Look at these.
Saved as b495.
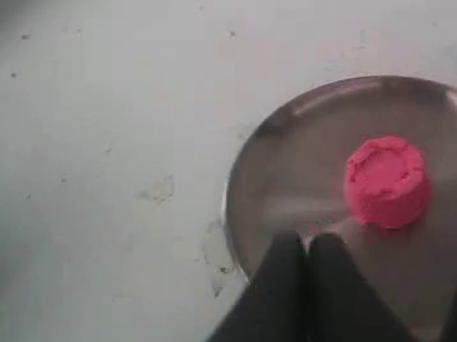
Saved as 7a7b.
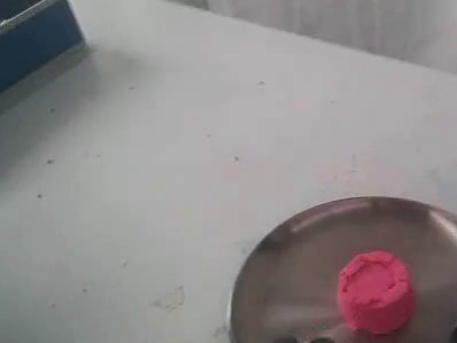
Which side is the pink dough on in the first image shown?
right
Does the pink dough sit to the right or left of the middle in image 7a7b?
right
